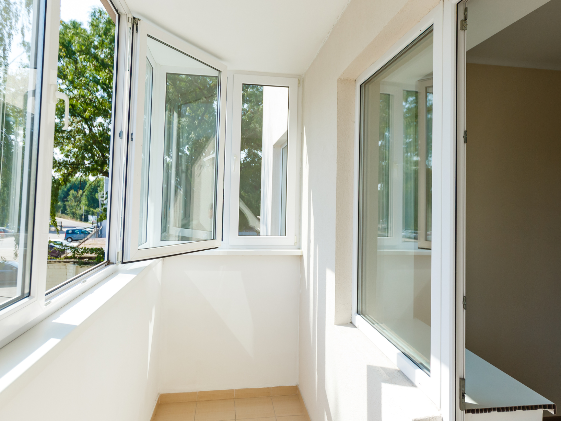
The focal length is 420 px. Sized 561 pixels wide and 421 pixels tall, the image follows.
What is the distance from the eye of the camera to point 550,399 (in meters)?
3.25

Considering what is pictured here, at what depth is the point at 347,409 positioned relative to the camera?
2226mm

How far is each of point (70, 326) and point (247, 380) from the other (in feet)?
8.09

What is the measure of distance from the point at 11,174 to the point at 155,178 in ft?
4.77

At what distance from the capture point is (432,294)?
156cm

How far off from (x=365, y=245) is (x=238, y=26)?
159 centimetres

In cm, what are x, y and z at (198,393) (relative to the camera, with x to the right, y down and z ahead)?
(-66, 146, 350)

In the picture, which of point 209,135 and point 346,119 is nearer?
point 346,119

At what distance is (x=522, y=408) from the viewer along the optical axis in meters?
1.58

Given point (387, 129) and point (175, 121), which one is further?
point (175, 121)

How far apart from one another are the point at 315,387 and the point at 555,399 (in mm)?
1813

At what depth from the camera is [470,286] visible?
3142 mm

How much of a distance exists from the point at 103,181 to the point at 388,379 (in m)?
1.70

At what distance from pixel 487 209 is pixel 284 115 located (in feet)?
6.04

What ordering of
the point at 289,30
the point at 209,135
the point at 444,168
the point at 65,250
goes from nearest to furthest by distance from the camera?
1. the point at 444,168
2. the point at 65,250
3. the point at 289,30
4. the point at 209,135

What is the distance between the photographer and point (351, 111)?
98.0 inches

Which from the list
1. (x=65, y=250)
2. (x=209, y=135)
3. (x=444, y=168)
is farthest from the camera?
(x=209, y=135)

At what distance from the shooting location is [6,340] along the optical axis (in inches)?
47.0

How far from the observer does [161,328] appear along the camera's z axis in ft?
10.9

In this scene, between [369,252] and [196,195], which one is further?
[196,195]

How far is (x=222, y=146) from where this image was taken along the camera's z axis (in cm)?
331

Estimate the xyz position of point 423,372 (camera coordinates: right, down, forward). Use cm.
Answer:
(55, 62, 166)

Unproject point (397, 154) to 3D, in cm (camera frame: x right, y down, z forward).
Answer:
(53, -26, 189)
